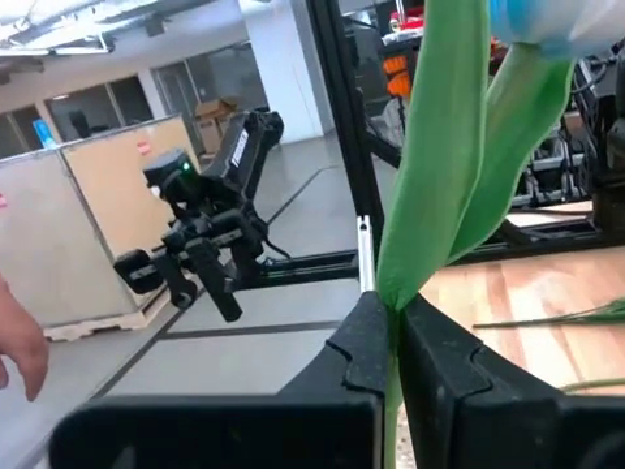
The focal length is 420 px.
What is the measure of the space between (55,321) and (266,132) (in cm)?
251.3

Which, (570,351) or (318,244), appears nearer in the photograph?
(570,351)

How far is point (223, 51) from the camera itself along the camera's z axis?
5019 mm

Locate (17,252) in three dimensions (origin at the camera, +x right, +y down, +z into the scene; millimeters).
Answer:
(-1676, 101, 2546)

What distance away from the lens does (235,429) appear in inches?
1.39

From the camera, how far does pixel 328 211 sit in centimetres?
348.8

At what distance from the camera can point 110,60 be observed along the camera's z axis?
4988 mm

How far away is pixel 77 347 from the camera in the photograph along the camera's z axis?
267.0 cm

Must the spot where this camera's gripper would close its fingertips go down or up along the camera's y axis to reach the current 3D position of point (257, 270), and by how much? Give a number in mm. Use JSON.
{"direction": "down", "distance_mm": 44}

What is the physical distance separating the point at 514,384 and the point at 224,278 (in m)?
0.567

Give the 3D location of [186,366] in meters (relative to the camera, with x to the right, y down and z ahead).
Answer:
(-0.614, 0.652, 2.135)

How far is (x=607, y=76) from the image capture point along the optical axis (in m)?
0.502

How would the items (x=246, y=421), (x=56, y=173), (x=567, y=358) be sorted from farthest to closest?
(x=56, y=173) → (x=567, y=358) → (x=246, y=421)

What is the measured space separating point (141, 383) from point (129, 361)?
0.262 metres

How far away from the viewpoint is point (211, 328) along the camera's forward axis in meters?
2.404

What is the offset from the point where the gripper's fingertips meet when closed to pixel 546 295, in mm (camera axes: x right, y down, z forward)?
(283, 59, 415)

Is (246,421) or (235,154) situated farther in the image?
(235,154)

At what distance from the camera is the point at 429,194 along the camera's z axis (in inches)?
3.82

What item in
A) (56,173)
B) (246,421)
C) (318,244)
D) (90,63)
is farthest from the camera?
(90,63)

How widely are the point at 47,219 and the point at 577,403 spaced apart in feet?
9.156

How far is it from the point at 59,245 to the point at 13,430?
94.1 cm

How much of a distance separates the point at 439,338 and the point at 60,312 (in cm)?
307.9

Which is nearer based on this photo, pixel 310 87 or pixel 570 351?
pixel 570 351

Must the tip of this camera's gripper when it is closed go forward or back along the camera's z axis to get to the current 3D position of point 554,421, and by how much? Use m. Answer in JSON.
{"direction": "back", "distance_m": 0.074}

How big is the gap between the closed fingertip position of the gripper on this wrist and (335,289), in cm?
233.9

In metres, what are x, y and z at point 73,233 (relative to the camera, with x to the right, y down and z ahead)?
(-1.301, -0.003, 2.422)

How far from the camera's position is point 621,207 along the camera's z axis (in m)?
0.558
